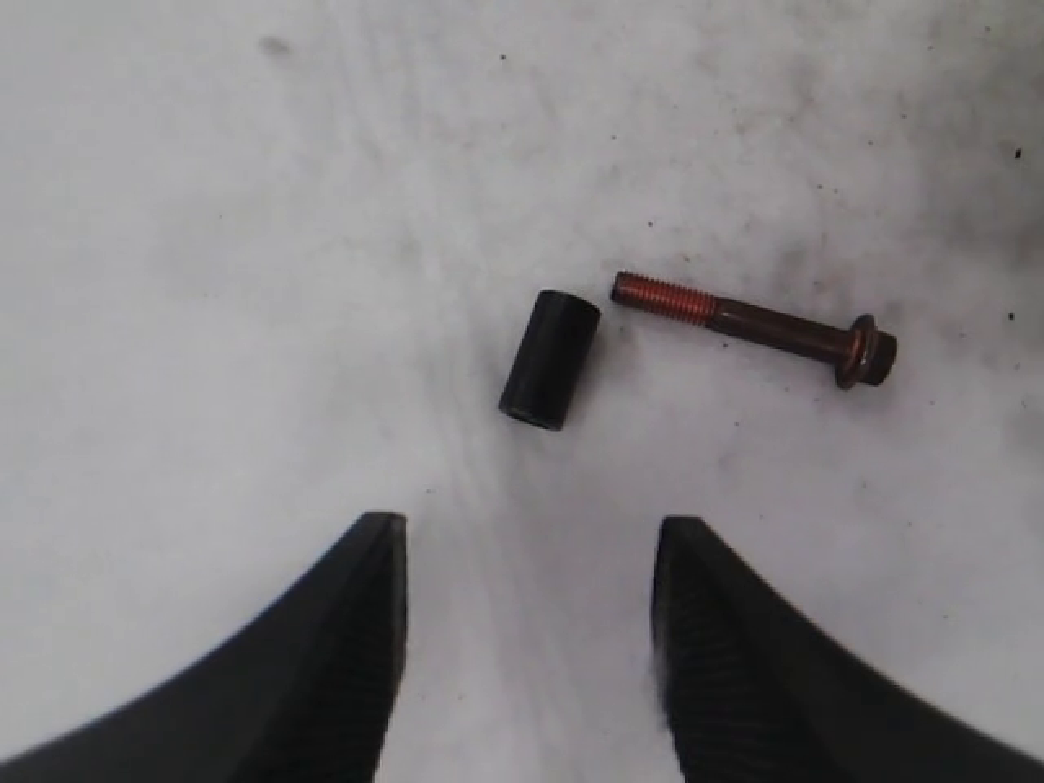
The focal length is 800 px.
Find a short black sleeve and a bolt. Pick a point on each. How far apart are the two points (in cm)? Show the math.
Short black sleeve: at (550, 361), depth ~ 20.2 cm
Bolt: at (751, 327), depth ~ 21.1 cm
Gap across the image ~ 5.4 cm
Depth gap = 21.1 - 20.2 = 0.9 cm
Total distance = sqrt(gap across the image**2 + depth gap**2) = sqrt(5.4**2 + 0.9**2) = 5.5 cm
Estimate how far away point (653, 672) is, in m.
0.206
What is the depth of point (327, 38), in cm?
22.9
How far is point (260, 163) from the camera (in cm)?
22.3
